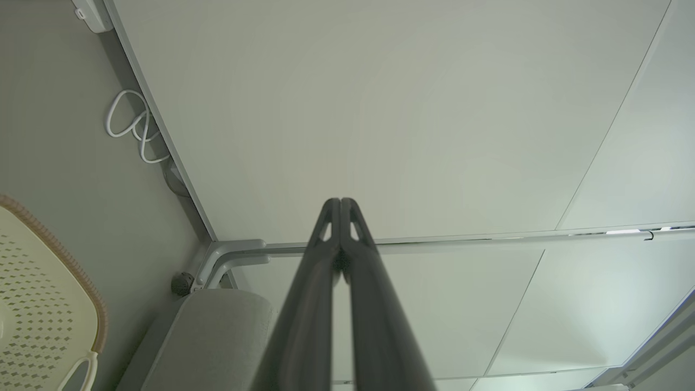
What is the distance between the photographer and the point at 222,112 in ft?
2.182

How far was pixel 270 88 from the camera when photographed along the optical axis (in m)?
0.634

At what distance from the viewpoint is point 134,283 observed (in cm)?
64.5

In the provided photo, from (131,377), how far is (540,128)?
112.5 cm

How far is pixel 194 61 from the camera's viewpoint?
59.5 centimetres

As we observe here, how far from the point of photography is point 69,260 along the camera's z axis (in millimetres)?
344

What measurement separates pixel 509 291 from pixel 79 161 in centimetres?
142.0

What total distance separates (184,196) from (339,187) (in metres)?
0.524

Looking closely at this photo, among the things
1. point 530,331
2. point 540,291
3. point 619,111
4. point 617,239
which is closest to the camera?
point 619,111

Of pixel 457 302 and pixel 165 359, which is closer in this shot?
pixel 165 359

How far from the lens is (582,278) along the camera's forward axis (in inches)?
40.37

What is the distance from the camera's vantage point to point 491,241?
924 millimetres

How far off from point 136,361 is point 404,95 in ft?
2.808

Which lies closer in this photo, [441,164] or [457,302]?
[441,164]

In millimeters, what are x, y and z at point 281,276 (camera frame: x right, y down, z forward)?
(-260, 351, 1038)

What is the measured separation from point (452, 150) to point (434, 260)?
1.445 feet

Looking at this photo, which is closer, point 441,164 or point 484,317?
point 441,164

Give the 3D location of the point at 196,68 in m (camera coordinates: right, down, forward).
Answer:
(-0.350, -0.273, 0.604)

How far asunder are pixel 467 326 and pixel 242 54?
138.9 centimetres

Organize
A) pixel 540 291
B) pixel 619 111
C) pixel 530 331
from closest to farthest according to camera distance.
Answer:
pixel 619 111, pixel 540 291, pixel 530 331

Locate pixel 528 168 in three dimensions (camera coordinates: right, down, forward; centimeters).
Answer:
(52.9, -5.4, 77.0)

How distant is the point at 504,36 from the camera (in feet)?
1.902

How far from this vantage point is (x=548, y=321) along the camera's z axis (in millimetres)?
1204
